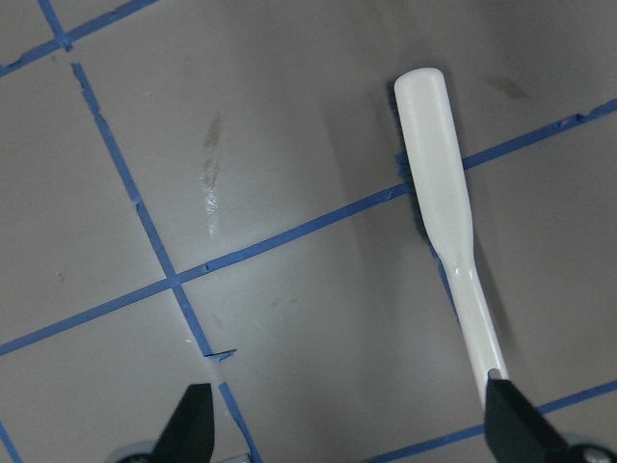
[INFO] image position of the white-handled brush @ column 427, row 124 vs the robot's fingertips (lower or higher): higher
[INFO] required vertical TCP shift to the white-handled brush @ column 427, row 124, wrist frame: up: 119 mm
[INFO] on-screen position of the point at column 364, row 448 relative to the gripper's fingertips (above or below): below
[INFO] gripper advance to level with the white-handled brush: 198 mm
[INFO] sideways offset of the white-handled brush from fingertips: right: 75 mm
